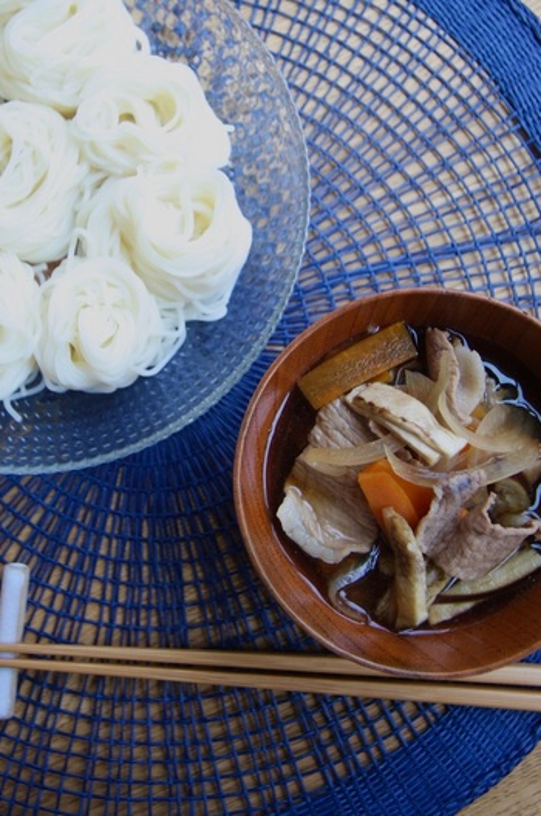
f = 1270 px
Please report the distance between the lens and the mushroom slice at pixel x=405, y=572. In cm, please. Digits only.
40.1
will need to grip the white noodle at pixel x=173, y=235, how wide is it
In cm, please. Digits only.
5.4
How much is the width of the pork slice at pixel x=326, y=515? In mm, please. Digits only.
28
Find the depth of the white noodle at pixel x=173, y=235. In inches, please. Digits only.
16.8
